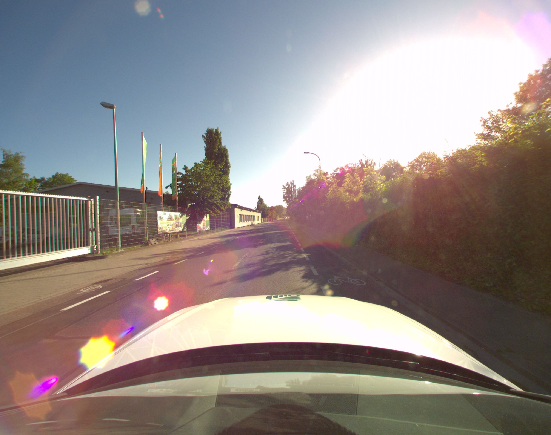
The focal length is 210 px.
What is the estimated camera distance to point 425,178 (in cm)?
579

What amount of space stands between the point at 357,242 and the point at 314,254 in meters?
3.59

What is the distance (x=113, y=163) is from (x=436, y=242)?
1415cm

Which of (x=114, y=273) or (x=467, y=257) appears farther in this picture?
(x=114, y=273)

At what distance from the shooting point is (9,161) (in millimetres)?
42010

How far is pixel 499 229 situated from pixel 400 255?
3.14m

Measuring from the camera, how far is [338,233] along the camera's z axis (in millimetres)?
15828

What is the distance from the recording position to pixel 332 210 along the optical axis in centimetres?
1721

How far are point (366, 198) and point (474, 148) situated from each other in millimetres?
5757

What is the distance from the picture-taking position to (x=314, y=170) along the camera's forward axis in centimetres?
2618

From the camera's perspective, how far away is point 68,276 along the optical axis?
652cm

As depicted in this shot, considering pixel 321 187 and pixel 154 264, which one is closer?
pixel 154 264

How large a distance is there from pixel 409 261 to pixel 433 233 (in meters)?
1.07

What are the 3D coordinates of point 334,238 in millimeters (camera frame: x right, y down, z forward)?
(3950, 1355, 13934)

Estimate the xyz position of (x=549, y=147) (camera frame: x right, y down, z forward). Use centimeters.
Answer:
(470, -119, 346)

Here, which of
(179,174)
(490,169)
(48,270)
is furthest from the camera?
(179,174)

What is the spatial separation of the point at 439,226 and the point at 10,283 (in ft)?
37.5

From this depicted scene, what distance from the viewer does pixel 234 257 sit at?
826 centimetres

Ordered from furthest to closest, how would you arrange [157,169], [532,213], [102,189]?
[102,189], [157,169], [532,213]

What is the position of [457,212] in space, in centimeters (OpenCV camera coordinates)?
(435, -11, 488)

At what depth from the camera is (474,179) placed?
4491mm

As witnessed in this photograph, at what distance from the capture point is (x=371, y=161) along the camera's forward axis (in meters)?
9.46

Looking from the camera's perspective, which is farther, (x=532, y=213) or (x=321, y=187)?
(x=321, y=187)
